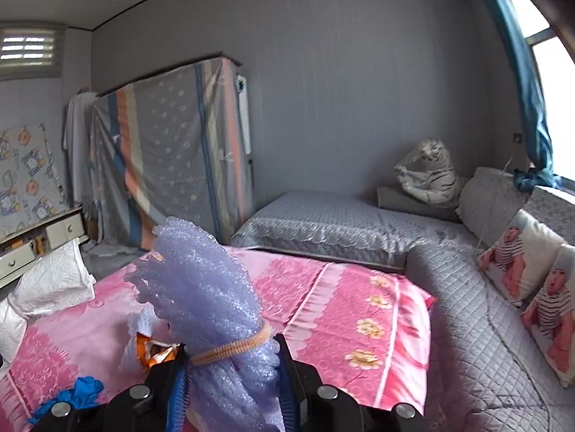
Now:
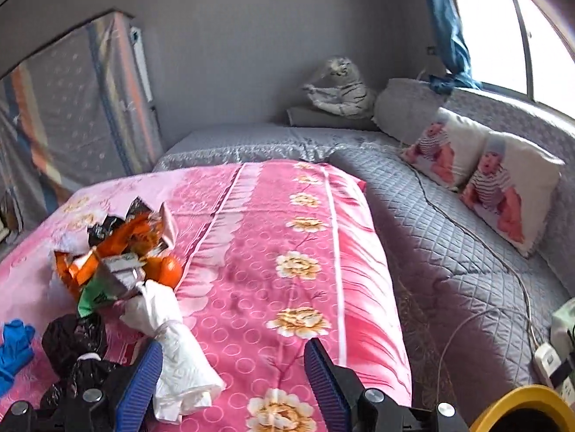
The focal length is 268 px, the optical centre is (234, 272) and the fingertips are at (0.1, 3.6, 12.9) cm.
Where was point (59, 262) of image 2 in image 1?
[139, 343]
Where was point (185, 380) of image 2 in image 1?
out of view
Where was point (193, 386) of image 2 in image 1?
out of view
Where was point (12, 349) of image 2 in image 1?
[81, 399]
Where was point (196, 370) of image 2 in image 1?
out of view
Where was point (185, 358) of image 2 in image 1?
out of view
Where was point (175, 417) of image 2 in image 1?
out of view
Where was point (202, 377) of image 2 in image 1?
out of view
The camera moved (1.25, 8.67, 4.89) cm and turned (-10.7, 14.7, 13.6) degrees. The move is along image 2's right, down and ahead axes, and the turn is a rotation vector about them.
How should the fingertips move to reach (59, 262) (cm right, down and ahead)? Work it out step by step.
In image 1: (139, 343)
Lens distortion: too large to triangulate
Depth by eye: about 27.0 cm
Right of the camera: about -20.8 cm
Down from the camera: about -1.2 cm
Offset = (right, down, depth) - fingertips = (-20.8, -1.2, 27.0) - (0.1, 3.6, 12.9) = (-20.9, -4.8, 14.1) cm
If I closed now, would that point be between the fingertips? no
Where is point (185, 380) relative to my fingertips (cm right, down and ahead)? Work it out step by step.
In image 1: out of view, so can't triangulate
Depth by eye: about 15.9 cm
Right of the camera: about -3.1 cm
Down from the camera: about 6.8 cm
Offset = (right, down, depth) - fingertips = (-3.1, 6.8, 15.9) - (0.1, 3.6, 12.9) = (-3.2, 3.2, 3.0) cm
If I closed now, would that point be between the fingertips? no
